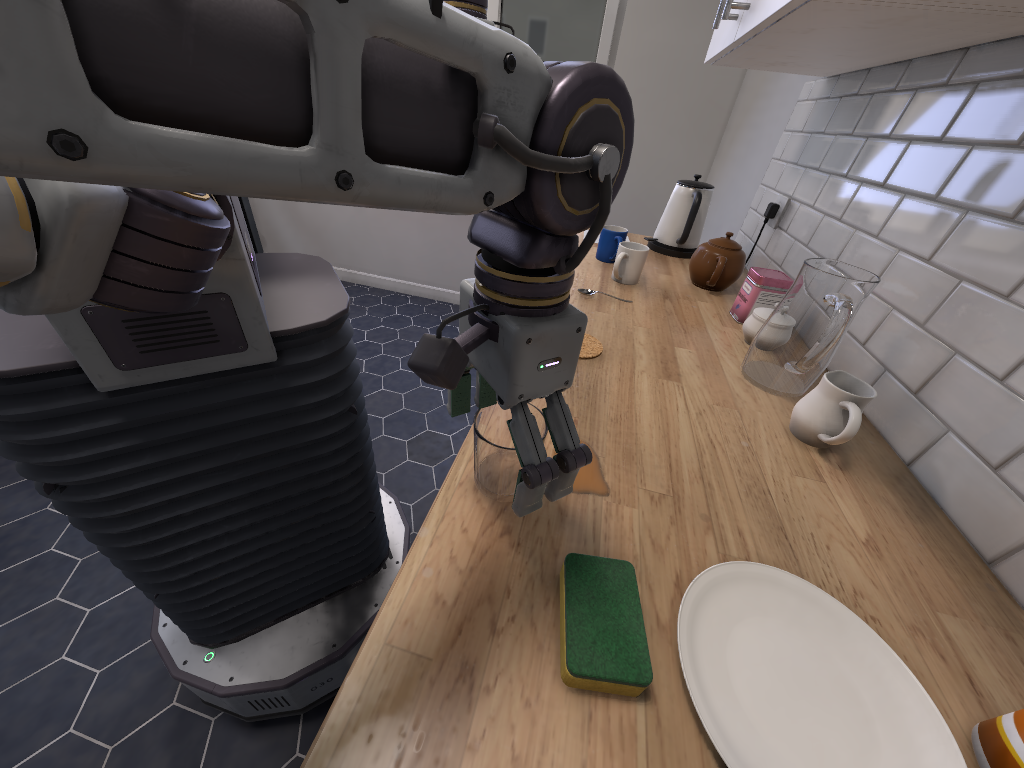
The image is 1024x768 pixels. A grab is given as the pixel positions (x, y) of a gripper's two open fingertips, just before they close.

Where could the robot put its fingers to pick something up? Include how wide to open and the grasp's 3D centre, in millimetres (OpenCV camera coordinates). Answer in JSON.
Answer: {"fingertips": [[546, 623], [650, 653]], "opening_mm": 88, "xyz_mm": [73, 215, 316]}

